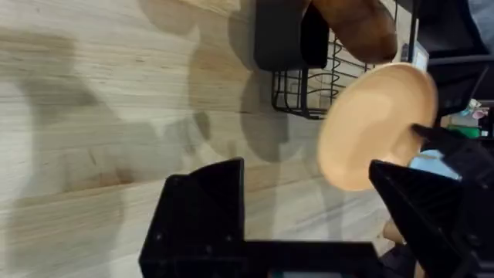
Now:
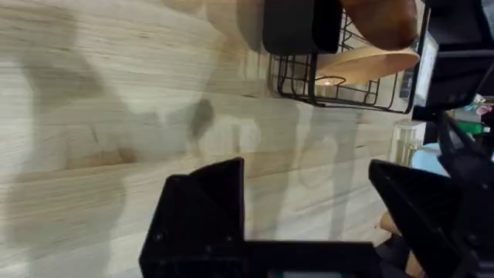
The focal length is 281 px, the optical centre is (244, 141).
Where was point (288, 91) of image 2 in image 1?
[281, 105]
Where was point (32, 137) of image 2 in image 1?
[31, 162]
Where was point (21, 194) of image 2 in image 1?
[21, 219]
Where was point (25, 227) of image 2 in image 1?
[25, 252]
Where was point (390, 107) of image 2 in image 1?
hidden
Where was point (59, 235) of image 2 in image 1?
[58, 259]
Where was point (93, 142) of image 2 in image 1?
[91, 164]
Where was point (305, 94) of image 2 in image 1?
[298, 107]
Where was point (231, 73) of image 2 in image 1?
[225, 91]
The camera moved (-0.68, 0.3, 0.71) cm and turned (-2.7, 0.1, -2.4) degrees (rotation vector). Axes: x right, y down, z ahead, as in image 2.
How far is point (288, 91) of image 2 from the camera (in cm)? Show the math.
Match in image 1: (281, 105)
Lens distortion: small
Corrected for the turn = (281, 105) rotated by (2.7, -0.1, 2.4) degrees = (283, 93)
Disparity in x = 283 - 288 = -5 px, too small to triangulate
Depth by eye ≈ 50.2 cm
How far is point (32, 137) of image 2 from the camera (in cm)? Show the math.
Match in image 1: (31, 162)
Lens distortion: small
Corrected for the turn = (31, 162) rotated by (2.7, -0.1, 2.4) degrees = (30, 140)
Disparity in y = 140 - 137 = 3 px, too small to triangulate
Depth by eye ≈ 26.9 cm
